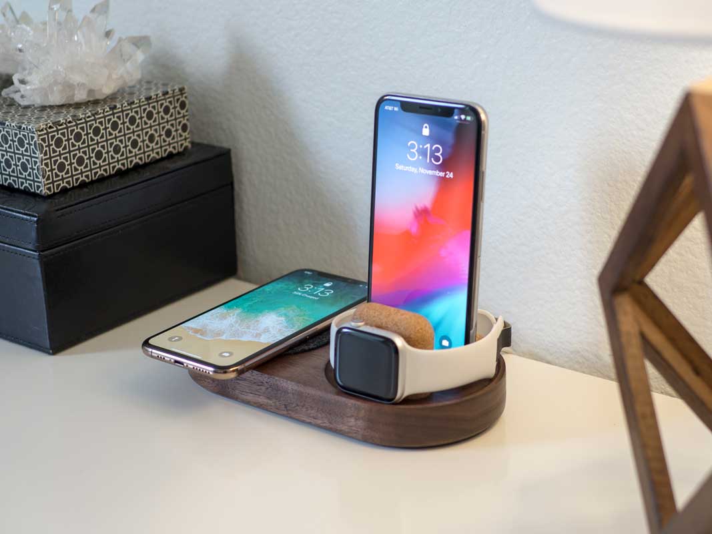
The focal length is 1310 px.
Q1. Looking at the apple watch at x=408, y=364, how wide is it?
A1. About 3.1 cm.

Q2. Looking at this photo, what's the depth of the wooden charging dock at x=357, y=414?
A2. About 69.3 cm.

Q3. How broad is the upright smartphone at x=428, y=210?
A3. About 5.9 cm.

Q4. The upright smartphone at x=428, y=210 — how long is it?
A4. About 13.4 cm.

